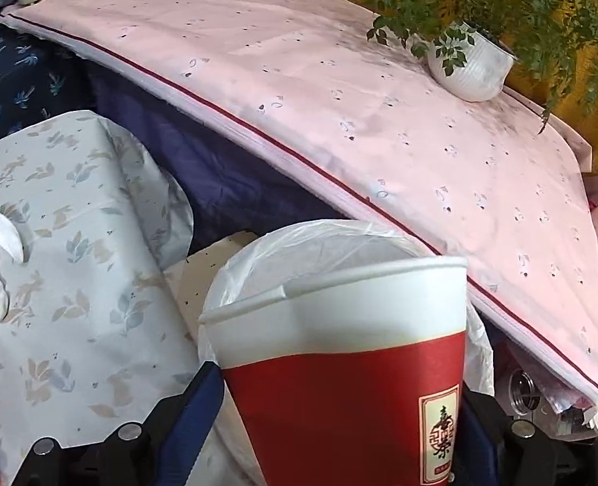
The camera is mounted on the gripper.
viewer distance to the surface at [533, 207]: 410mm
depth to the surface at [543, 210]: 418mm
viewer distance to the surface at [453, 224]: 312mm
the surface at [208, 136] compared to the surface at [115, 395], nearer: the surface at [115, 395]
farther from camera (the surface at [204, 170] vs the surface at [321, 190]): the surface at [204, 170]
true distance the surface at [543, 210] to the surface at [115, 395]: 577mm
